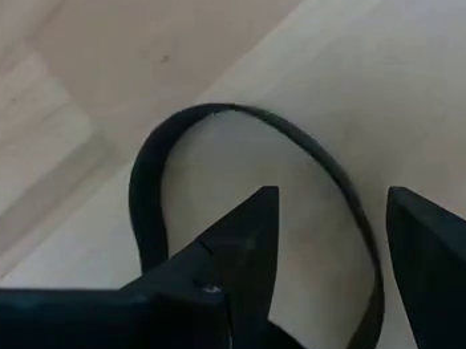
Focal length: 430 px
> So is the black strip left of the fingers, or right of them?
left
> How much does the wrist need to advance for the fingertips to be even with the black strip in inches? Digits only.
0.4
